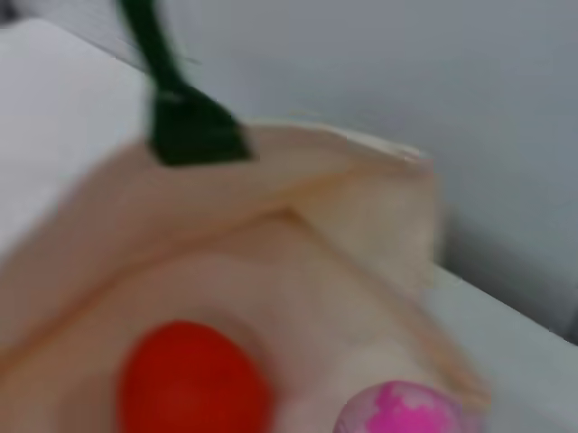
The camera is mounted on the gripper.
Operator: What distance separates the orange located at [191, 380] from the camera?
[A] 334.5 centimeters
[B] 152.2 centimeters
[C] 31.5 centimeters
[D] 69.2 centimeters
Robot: C
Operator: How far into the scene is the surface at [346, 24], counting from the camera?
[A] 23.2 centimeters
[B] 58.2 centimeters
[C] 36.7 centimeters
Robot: C
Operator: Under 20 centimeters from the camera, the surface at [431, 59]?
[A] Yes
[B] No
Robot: B
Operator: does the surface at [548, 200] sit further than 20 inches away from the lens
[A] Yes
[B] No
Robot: B
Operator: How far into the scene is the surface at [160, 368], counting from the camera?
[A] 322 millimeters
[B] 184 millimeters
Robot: A
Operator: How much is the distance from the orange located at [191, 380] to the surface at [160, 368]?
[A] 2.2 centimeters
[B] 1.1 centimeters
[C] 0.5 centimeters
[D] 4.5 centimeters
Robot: A
